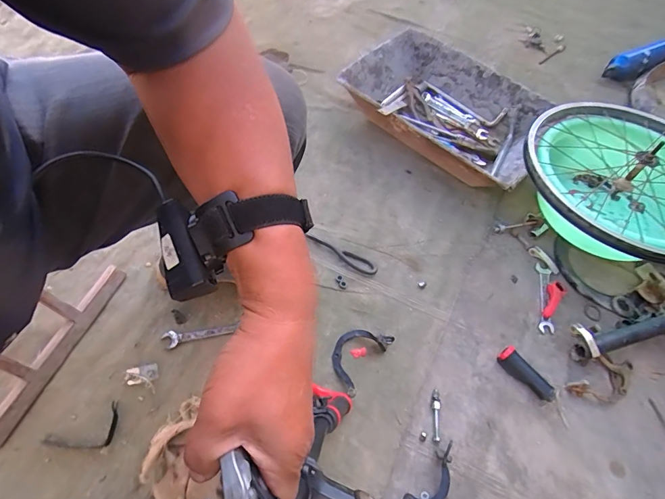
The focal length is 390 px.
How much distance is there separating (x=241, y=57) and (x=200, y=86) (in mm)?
33

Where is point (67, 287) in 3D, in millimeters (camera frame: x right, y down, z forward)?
(-506, 73, 746)

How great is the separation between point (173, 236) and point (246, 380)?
0.117m

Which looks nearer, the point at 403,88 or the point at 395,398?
the point at 395,398

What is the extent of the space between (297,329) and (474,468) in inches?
20.91

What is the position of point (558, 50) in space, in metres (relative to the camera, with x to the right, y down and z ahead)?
(0.629, -0.554, 1.098)

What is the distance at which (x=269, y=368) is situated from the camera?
0.774ft

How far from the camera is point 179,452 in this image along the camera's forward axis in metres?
0.591

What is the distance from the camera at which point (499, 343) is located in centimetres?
72.7

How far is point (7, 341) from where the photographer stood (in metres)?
0.306

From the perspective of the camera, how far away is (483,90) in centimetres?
99.5

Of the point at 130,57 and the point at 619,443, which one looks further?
the point at 619,443

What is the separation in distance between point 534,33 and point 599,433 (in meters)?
1.025

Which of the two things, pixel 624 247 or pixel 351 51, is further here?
pixel 351 51

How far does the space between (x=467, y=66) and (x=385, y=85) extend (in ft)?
0.676

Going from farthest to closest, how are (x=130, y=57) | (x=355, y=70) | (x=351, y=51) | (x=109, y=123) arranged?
(x=351, y=51), (x=355, y=70), (x=109, y=123), (x=130, y=57)

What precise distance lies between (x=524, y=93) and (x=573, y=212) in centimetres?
38.1

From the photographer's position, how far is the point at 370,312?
2.471ft

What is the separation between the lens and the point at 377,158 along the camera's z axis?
3.142 feet

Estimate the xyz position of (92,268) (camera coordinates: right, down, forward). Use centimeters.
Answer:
(-46.5, 3.7, 75.7)

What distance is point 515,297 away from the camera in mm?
770

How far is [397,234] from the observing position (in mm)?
844

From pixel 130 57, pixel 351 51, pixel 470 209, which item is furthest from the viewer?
pixel 351 51
